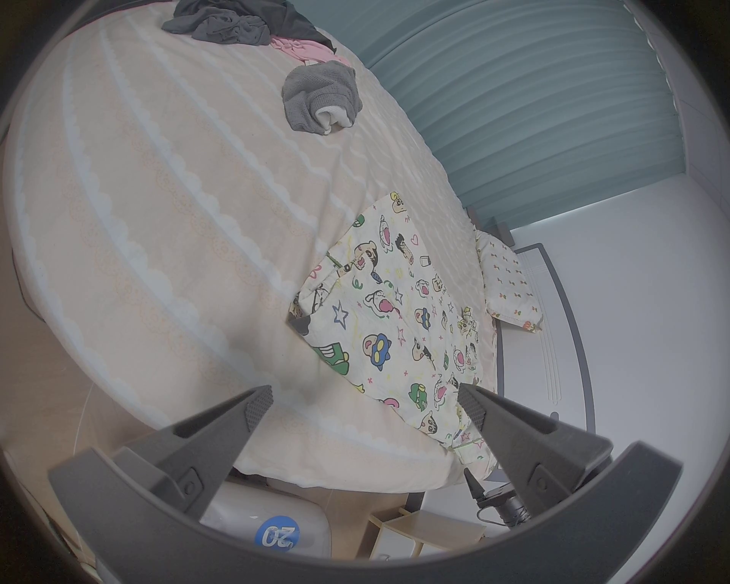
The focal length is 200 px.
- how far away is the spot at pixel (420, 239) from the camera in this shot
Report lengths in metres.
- Around 0.404 metres.
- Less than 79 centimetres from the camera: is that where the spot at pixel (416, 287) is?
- Yep.
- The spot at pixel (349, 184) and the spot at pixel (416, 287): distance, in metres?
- Around 0.216 metres.
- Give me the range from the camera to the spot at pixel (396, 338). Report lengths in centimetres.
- Around 26.3 centimetres.
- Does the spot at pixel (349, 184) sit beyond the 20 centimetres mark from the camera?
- Yep.
